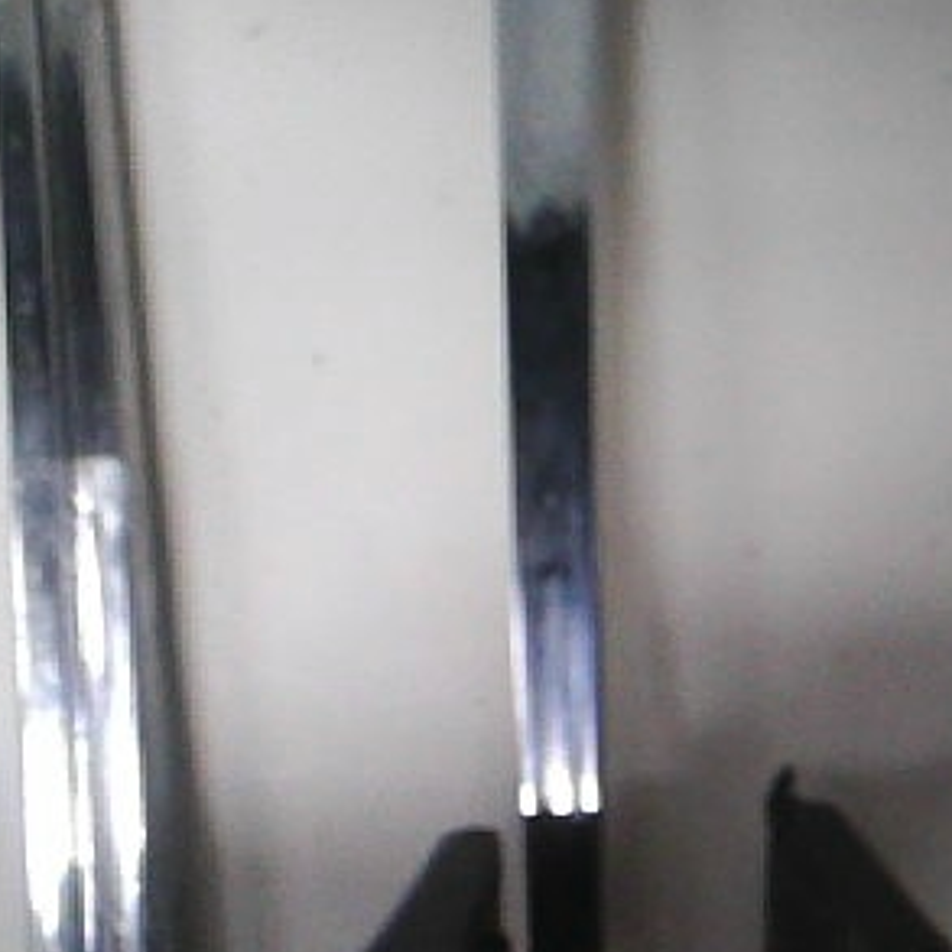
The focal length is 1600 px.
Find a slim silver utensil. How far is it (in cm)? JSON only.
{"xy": [99, 761], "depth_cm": 13.3}
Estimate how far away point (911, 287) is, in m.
0.126
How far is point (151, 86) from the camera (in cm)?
13.0
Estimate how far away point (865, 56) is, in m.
0.125
